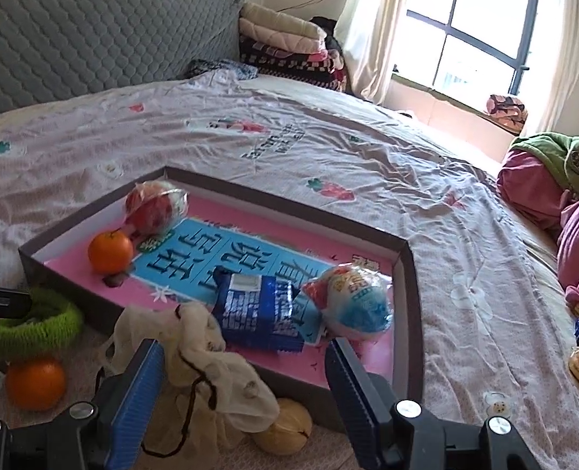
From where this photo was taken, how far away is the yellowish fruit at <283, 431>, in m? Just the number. 0.148
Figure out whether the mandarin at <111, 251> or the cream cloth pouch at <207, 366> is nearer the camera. cream cloth pouch
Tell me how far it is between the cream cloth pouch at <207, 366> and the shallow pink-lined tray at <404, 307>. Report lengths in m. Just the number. 0.209
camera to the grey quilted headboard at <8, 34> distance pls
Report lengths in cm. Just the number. 44.3
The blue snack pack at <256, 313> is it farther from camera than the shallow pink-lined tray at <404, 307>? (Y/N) N.
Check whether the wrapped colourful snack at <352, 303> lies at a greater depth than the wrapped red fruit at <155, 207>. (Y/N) N.
